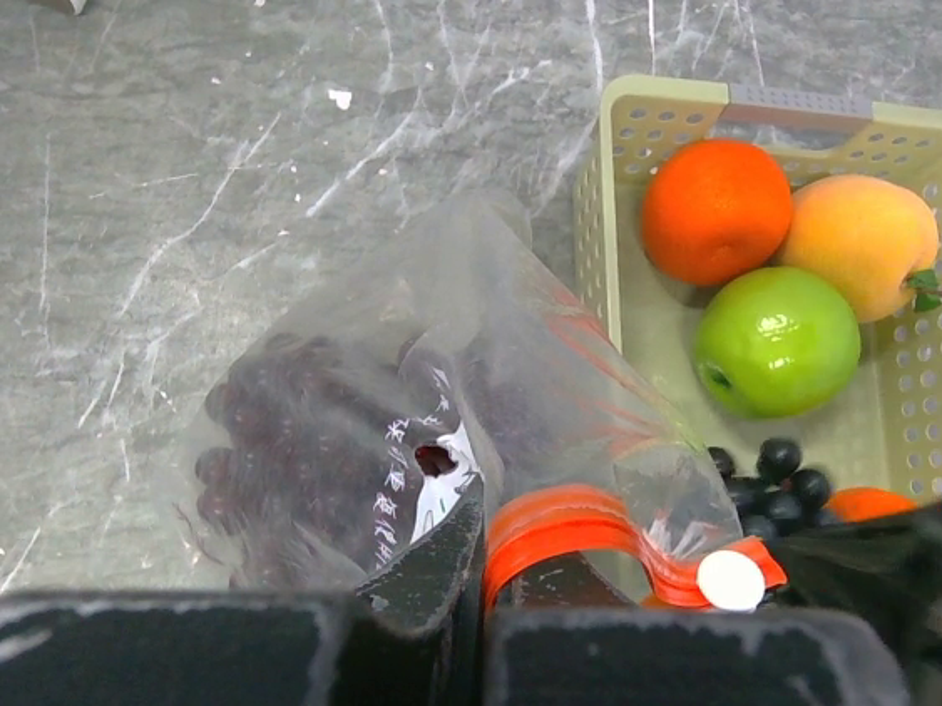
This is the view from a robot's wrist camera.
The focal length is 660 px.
A grasp on the green fruit requires a jaw opening of about 7.8 centimetres.
In this image, the depth of the peach is roughly 32.5 centimetres.
From the viewpoint of this photo, the green fruit is 31.0 centimetres away.
